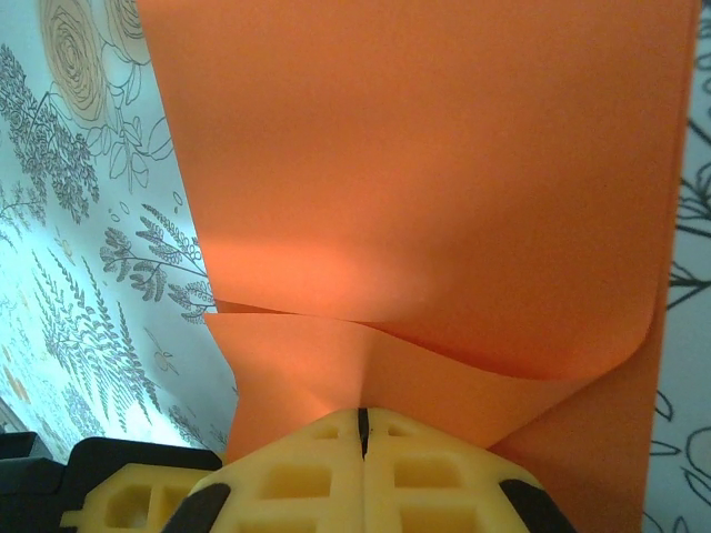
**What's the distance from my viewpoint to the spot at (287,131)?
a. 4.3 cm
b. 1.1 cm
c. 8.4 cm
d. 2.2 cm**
c

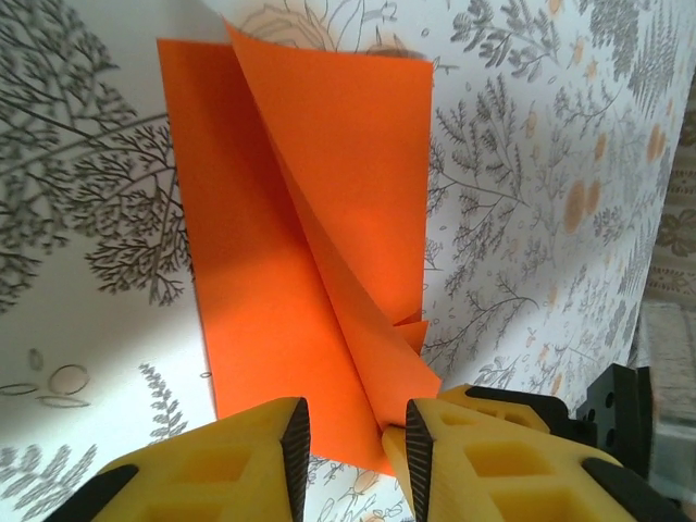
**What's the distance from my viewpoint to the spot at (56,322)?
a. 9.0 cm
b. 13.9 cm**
a

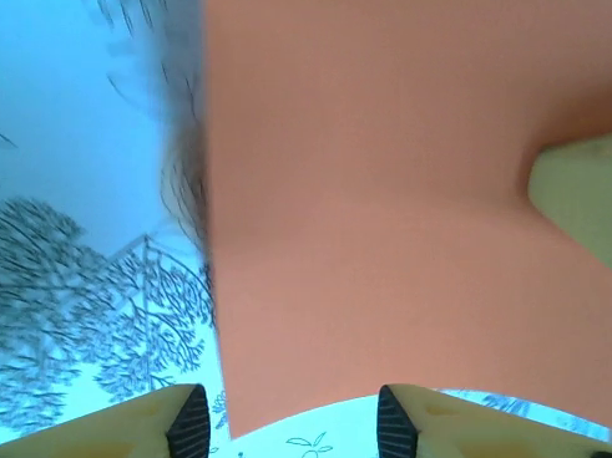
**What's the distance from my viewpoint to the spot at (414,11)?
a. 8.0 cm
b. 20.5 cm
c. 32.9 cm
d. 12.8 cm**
d

